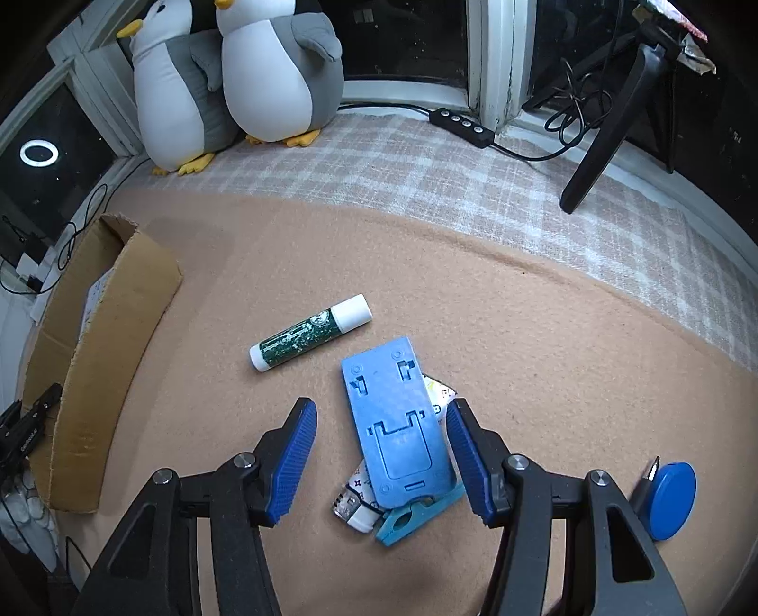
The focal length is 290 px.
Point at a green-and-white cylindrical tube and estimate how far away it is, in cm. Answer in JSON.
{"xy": [351, 313], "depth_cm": 15.3}
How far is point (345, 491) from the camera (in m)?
0.124
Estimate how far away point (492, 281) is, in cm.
16.4
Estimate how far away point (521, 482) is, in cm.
6.4
